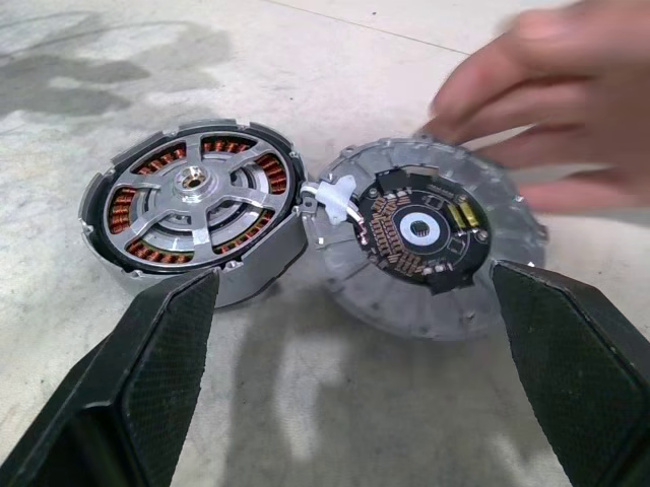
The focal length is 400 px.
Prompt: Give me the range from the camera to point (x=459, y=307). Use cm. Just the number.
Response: 11.7

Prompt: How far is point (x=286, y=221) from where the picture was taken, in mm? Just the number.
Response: 154

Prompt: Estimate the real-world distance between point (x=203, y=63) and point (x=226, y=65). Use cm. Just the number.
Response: 2.0

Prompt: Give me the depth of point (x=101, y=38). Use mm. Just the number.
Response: 336

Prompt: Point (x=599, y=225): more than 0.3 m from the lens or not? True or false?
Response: false

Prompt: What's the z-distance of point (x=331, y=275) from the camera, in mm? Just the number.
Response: 136

